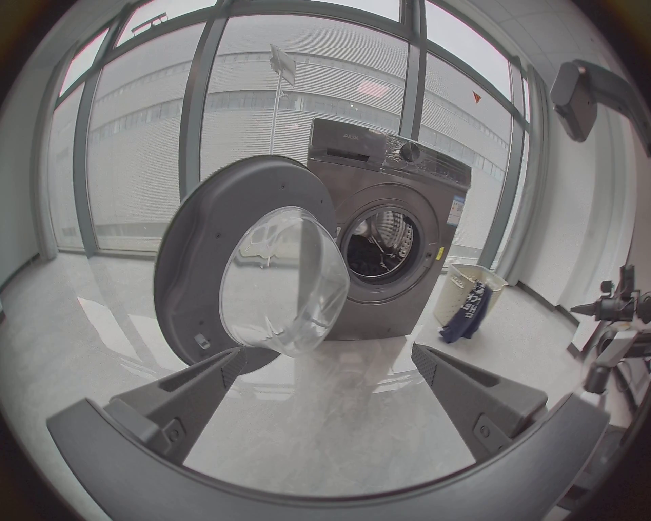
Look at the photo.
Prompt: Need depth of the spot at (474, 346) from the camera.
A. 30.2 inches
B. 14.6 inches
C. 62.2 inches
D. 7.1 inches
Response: A. 30.2 inches

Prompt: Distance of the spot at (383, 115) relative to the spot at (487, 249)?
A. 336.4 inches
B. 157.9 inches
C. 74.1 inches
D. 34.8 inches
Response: C. 74.1 inches

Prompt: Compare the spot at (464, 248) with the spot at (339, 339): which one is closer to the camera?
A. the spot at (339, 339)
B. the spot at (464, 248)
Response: A. the spot at (339, 339)

